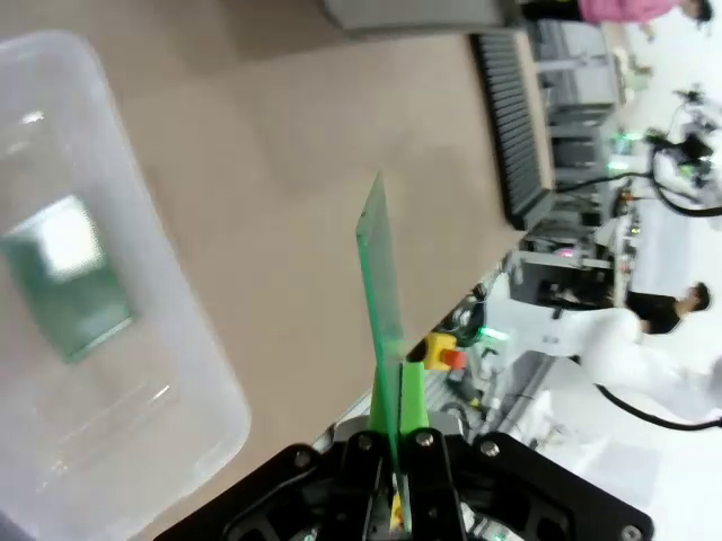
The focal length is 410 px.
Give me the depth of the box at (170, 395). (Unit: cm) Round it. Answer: 35 cm or so.
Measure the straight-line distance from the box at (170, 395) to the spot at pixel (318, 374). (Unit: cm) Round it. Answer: I get 18 cm.
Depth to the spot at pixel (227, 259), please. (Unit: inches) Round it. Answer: The camera is 15 in from the spot at pixel (227, 259).
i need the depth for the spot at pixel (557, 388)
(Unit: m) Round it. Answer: I'd estimate 3.31 m.
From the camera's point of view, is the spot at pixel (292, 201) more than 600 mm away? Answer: no
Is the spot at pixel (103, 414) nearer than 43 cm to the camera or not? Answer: yes
